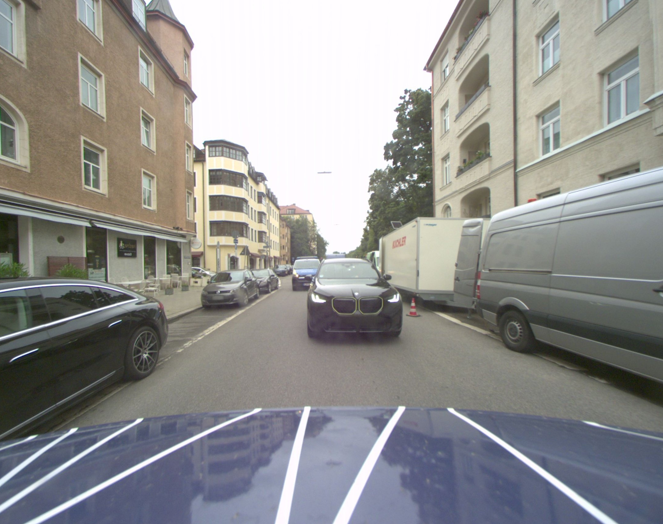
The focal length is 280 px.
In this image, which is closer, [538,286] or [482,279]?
[538,286]

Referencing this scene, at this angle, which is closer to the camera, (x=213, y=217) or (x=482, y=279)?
(x=482, y=279)

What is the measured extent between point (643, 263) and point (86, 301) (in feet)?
20.5

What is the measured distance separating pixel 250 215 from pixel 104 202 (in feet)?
94.1

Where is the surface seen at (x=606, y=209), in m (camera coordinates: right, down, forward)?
(3.33, -0.65, 3.76)

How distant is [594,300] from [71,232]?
14.7m

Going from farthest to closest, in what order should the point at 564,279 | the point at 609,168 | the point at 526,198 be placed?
the point at 526,198 > the point at 609,168 > the point at 564,279

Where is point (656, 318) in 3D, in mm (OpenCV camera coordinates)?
(3225, 575, 3104)

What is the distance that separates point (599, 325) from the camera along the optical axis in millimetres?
3609

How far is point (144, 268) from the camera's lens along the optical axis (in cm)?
1443

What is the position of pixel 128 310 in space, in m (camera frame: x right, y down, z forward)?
(-2.96, 0.71, 3.77)

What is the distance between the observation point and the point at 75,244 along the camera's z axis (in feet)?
33.2

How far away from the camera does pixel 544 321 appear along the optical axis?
438cm

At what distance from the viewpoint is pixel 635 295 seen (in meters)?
3.28

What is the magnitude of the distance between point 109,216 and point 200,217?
2332 cm

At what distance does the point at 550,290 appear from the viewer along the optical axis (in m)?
4.34

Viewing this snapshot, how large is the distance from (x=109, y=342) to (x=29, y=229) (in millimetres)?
9220

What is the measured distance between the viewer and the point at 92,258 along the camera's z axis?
37.6 ft

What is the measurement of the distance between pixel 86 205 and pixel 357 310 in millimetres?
12285

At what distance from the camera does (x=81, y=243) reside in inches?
408

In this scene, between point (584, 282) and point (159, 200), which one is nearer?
point (584, 282)

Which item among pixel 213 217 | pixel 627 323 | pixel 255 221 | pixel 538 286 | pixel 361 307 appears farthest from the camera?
pixel 255 221

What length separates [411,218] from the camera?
1446 inches
